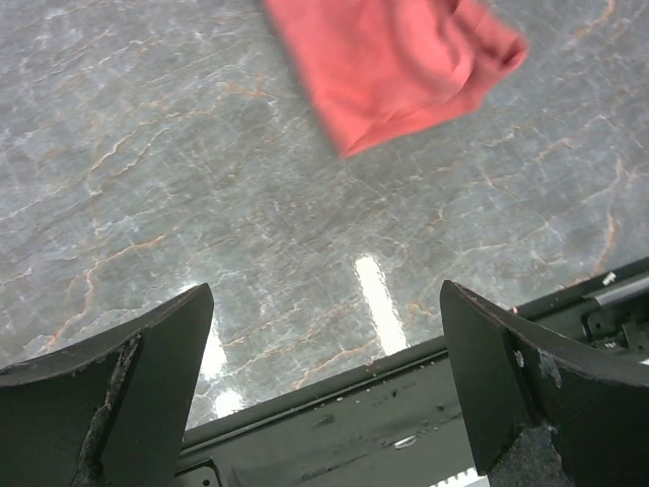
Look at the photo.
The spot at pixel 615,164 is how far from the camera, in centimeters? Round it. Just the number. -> 46
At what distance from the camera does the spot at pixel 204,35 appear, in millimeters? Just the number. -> 403
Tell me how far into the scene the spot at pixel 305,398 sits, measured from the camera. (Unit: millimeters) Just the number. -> 389
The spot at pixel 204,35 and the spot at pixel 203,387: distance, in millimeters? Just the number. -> 351
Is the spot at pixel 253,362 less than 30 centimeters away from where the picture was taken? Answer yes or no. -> No.
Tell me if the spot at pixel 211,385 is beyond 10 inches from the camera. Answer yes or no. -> Yes.
